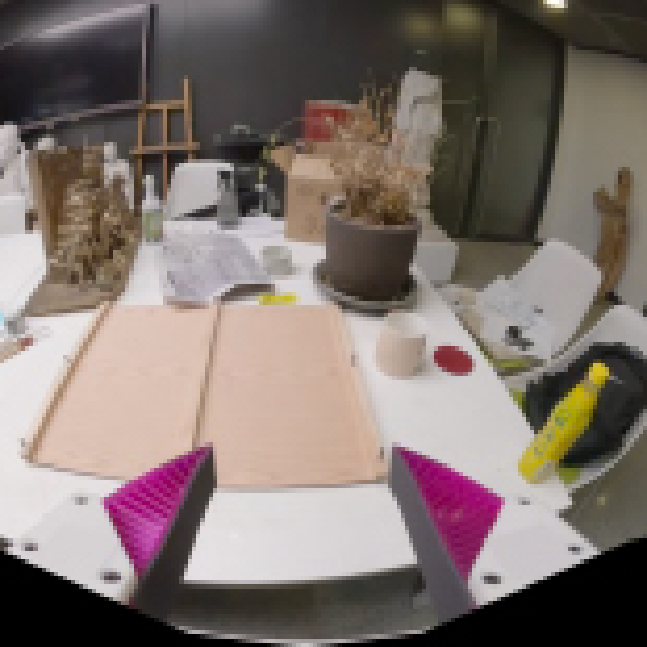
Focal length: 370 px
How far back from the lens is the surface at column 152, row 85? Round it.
7 feet

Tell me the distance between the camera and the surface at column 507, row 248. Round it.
12 feet

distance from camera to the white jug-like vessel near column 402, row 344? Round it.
2 feet

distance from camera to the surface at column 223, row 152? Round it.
8 feet

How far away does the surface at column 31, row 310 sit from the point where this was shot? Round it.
2 feet

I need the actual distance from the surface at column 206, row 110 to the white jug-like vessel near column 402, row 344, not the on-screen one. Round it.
8 feet

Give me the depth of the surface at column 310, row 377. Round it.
2 feet

